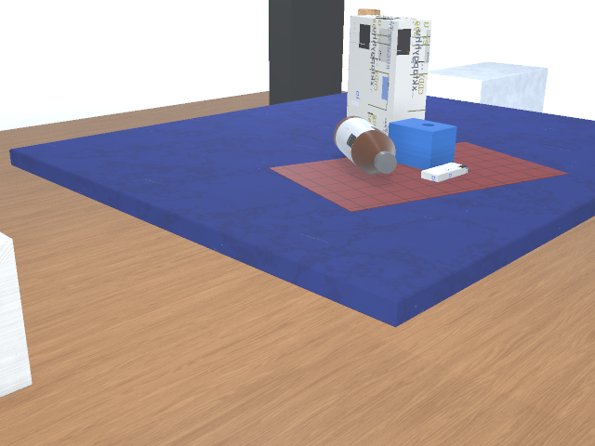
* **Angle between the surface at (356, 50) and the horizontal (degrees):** 90°
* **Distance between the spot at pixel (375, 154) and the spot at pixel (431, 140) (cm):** 11 cm
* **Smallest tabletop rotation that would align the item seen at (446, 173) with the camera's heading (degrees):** 47°
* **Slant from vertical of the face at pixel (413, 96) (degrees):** 0°
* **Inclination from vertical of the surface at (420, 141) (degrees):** 0°
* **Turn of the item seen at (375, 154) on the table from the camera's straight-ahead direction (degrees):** 11°
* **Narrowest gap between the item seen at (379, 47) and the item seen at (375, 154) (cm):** 3 cm
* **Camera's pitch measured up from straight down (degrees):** 70°
